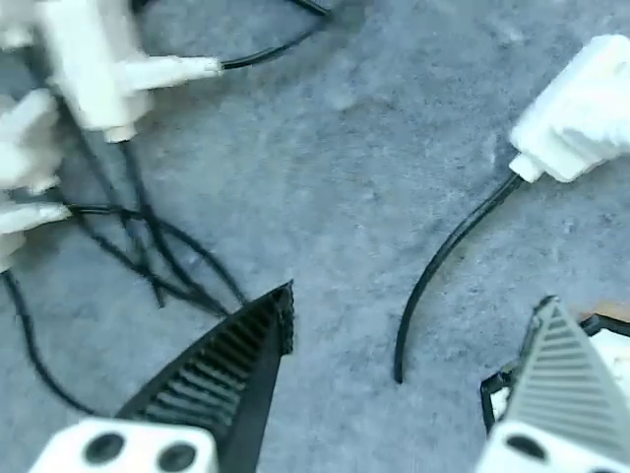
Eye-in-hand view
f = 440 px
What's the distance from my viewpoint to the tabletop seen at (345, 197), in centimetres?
20.8 cm

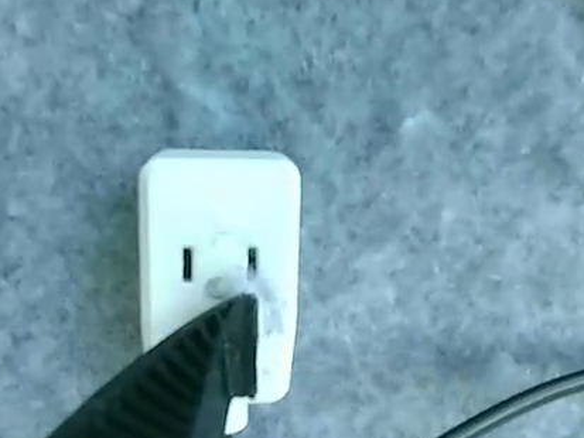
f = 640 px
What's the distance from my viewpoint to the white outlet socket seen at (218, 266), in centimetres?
12.4 cm

